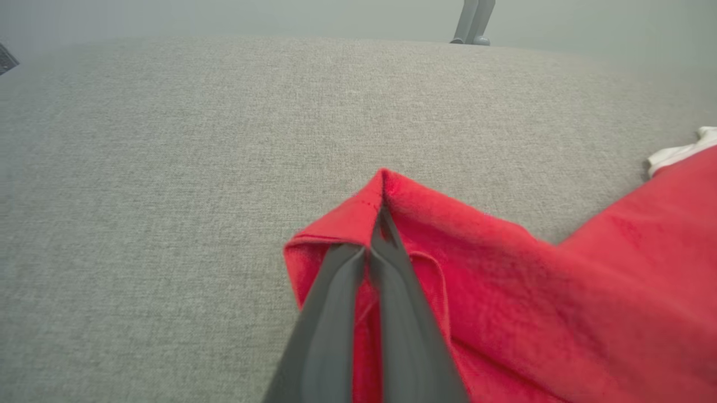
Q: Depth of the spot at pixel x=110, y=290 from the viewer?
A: The camera is 4.8 inches from the spot at pixel x=110, y=290.
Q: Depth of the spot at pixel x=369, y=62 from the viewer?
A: The camera is 9.9 inches from the spot at pixel x=369, y=62.
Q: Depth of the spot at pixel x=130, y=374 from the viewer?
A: The camera is 4.1 inches from the spot at pixel x=130, y=374.
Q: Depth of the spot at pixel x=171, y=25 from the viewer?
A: The camera is 21.1 inches from the spot at pixel x=171, y=25.
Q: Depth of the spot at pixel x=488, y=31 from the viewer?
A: The camera is 23.4 inches from the spot at pixel x=488, y=31.
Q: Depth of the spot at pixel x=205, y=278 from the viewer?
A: The camera is 5.0 inches from the spot at pixel x=205, y=278.
